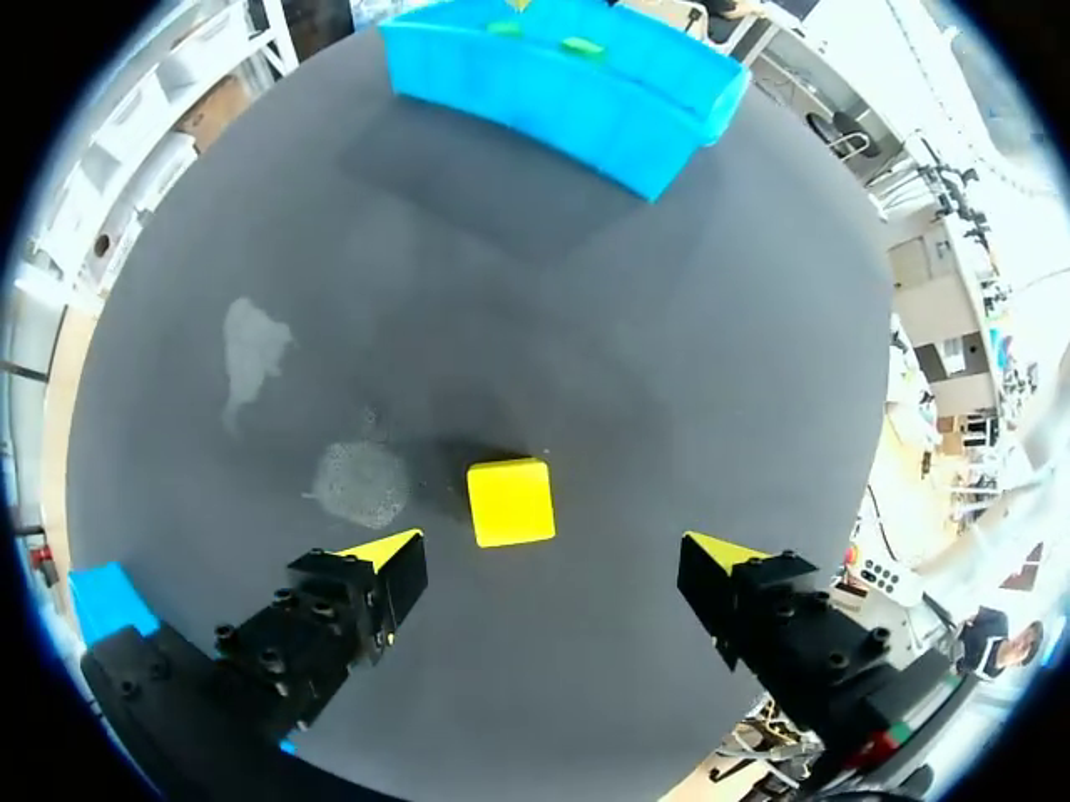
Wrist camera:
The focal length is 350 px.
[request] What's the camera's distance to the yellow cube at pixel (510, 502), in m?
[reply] Roughly 0.126 m.
